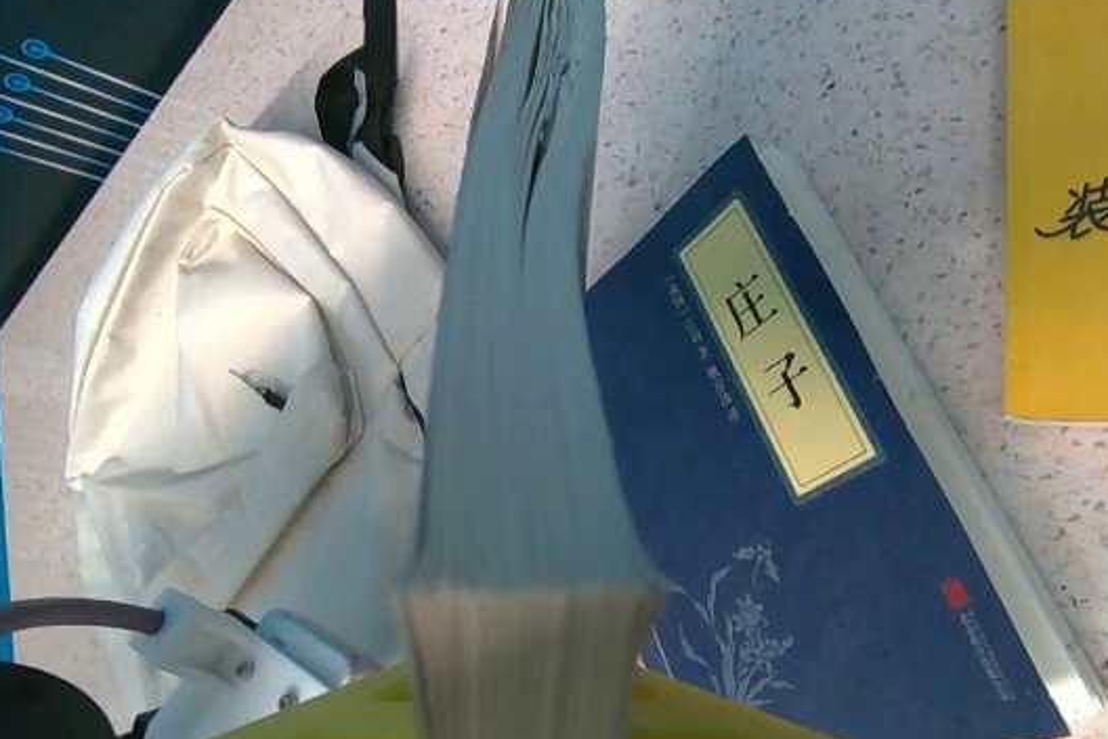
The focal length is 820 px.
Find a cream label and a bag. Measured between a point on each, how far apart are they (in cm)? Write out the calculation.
Cream label: pixel (779, 347), depth ≈ 25.4 cm
Bag: pixel (236, 408), depth ≈ 45.5 cm
Offset in the image plane ≈ 23.4 cm
Depth offset = 45.5 - 25.4 = 20.1 cm
Total distance = sqrt(offset in the image plane^2 + depth offset^2) = sqrt(23.4^2 + 20.1^2) = 30.8 cm
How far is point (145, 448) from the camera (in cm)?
51.6
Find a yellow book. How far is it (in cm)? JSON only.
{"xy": [1085, 145], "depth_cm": 21.9}
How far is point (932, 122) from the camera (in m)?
0.259
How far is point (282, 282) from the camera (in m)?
0.439
